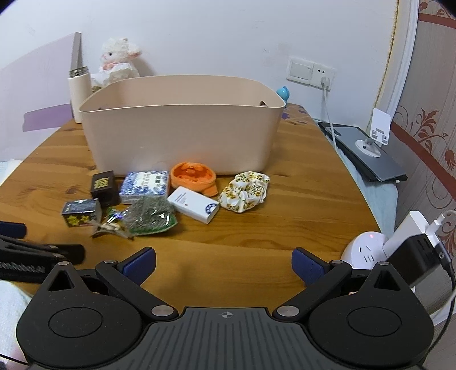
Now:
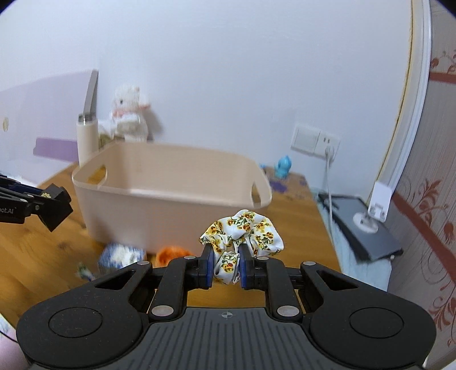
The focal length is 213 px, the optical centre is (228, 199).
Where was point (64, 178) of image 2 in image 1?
[61, 135]
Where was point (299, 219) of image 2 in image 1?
[306, 139]
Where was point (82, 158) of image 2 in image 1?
[78, 112]
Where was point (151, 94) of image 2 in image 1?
[139, 44]
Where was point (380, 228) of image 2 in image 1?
[382, 154]
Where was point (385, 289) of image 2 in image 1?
[394, 213]
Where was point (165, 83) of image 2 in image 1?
[153, 31]
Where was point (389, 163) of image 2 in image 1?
[385, 94]
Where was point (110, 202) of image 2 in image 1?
[122, 122]
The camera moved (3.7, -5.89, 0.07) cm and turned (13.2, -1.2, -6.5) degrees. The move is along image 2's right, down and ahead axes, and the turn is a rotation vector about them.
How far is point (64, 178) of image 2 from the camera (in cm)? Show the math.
In image 1: (61, 135)
Lens distortion: too large to triangulate
Estimated depth ≈ 45.1 cm
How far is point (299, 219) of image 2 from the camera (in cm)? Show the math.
In image 1: (306, 139)
Lens distortion: too large to triangulate
Estimated depth ≈ 48.7 cm
